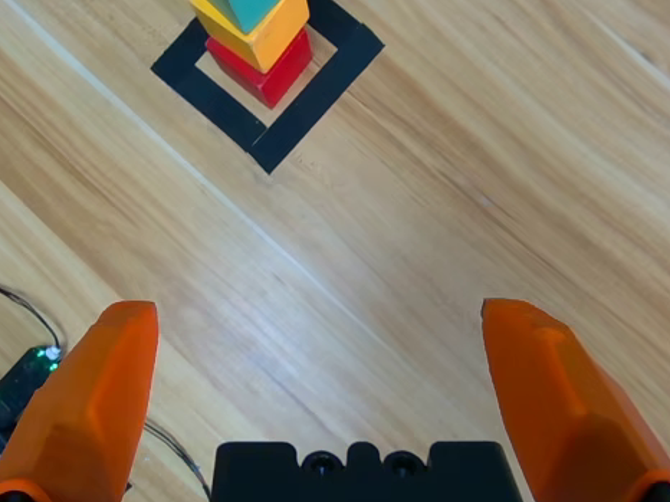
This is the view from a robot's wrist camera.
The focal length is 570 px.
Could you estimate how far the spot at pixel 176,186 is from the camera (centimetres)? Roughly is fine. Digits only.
35

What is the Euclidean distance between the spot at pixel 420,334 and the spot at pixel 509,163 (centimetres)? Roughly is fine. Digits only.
11

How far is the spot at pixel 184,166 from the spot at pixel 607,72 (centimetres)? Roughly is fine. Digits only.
25

